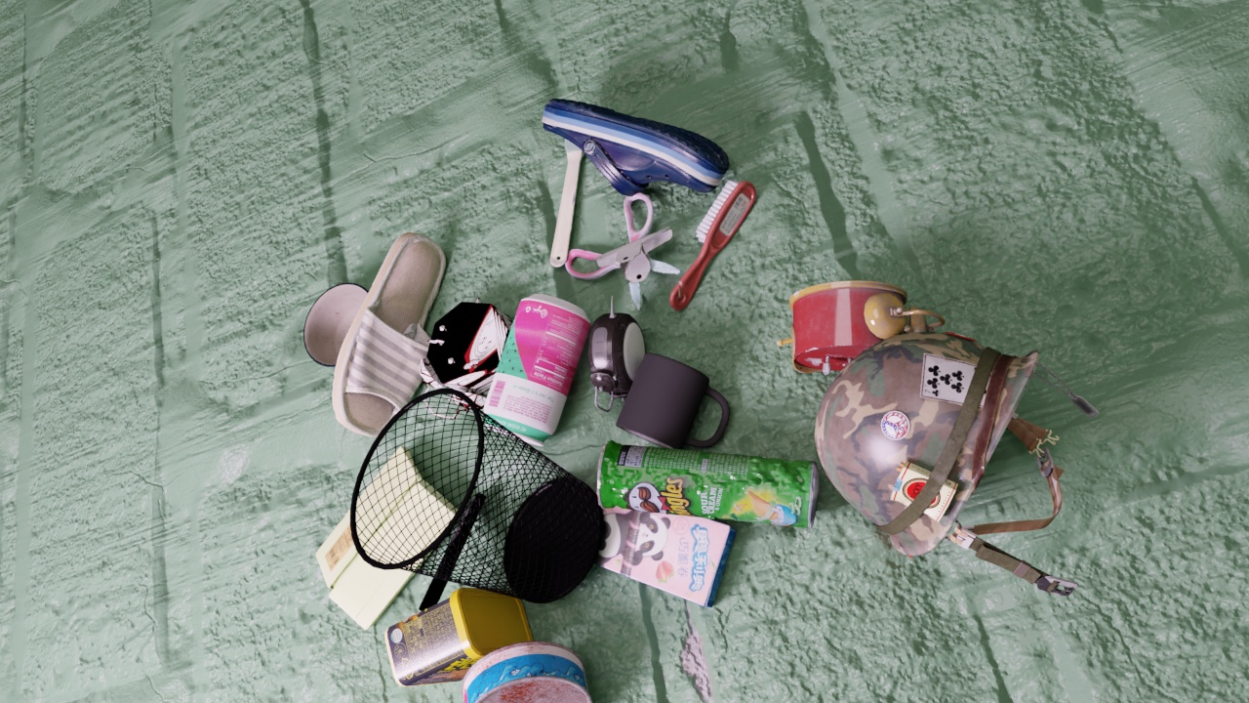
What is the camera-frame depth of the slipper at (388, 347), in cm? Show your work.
Edge pixels: (412, 232), (362, 434)
Actual size across the line of sight ~ 26.5 cm
Apparent size = sqrt((412 - 362)**2 + (434 - 232)**2) = 208 px
Focal length ~ 900 px
Depth = focal length * actual size / apparent size = 900 * 26.5 / 208 = 114.7 cm
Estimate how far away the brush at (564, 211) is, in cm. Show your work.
Edge pixels: (574, 144), (558, 268)
Actual size across the line of sight ~ 16.1 cm
Apparent size = sqrt((574 - 558)**2 + (268 - 144)**2) = 125 px
Depth = focal length * actual size / apparent size = 900 * 16.1 / 125 = 115.9 cm
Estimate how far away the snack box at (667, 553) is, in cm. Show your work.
Edge pixels: (604, 517), (728, 555)
Actual size across the line of sight ~ 14.0 cm
Apparent size = sqrt((728 - 604)**2 + (555 - 517)**2) = 130 px
Depth = focal length * actual size / apparent size = 900 * 14.0 / 130 = 96.9 cm
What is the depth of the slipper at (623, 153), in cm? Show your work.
Edge pixels: (541, 120), (728, 169)
Actual size across the line of sight ~ 23.6 cm
Apparent size = sqrt((728 - 541)**2 + (169 - 120)**2) = 193 px
Depth = focal length * actual size / apparent size = 900 * 23.6 / 193 = 110.1 cm
